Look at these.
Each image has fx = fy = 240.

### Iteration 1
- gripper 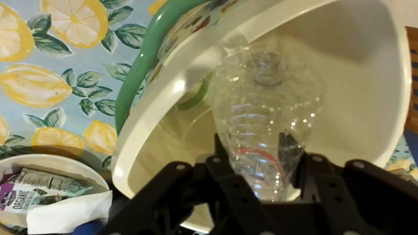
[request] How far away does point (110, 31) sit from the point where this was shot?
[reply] Approx. 332 mm
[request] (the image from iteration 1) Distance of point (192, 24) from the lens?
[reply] Approx. 260 mm
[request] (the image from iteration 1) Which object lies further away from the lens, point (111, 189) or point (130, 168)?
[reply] Point (111, 189)

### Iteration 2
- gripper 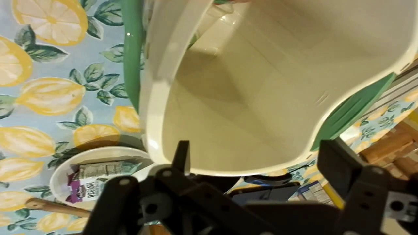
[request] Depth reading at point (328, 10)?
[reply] Approx. 254 mm
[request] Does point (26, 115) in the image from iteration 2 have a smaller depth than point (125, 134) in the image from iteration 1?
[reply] No
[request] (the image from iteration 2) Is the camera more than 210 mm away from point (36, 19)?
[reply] Yes
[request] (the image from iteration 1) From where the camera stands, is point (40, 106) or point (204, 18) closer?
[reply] Point (204, 18)
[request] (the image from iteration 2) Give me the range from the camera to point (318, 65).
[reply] Approx. 265 mm
